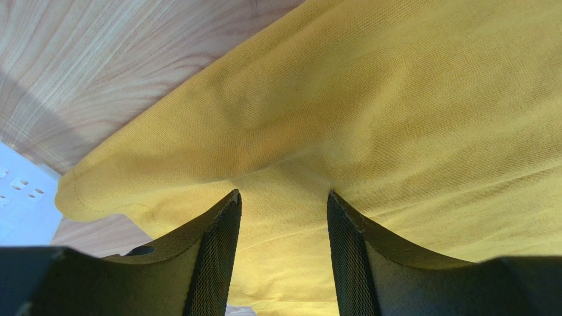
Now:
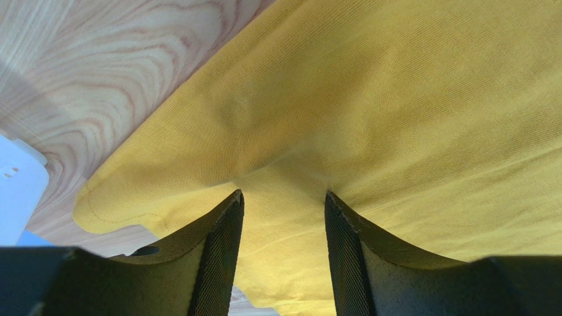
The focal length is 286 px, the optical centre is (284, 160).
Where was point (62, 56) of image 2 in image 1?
[93, 99]
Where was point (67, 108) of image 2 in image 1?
[92, 140]
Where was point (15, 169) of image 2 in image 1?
[41, 193]
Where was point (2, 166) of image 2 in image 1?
[31, 191]
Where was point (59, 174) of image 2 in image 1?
hidden
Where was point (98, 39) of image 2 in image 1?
[127, 87]
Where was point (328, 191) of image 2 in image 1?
moved
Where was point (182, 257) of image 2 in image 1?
on the gripper
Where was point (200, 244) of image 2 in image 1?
on the gripper
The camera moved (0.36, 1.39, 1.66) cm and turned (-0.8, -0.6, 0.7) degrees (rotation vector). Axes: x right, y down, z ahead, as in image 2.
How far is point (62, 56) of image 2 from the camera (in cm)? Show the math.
Same point in image 1: (93, 99)
Lens distortion: small
Corrected for the turn = (93, 99) rotated by (0.8, 0.6, -0.7) degrees = (96, 98)
Shift in y = 98 - 56 = 42 px
Pixels from centre = 98 - 160 = -62 px
Depth = (focal length * move down - pixels from centre * move ahead) / shift = (286 * 1.39 - (-62) * 1.66) / 42 = (397.54 - (-102.92)) / 42 = 500.46 / 42 = 11.9 cm
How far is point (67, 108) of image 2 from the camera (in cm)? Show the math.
Same point in image 1: (92, 140)
Lens distortion: small
Corrected for the turn = (92, 140) rotated by (0.8, 0.6, -0.7) degrees = (96, 138)
Shift in y = 138 - 108 = 30 px
Pixels from centre = 138 - 160 = -22 px
Depth = (focal length * move down - pixels from centre * move ahead) / shift = (286 * 1.39 - (-22) * 1.66) / 30 = (397.54 - (-36.52)) / 30 = 434.06 / 30 = 14.5 cm
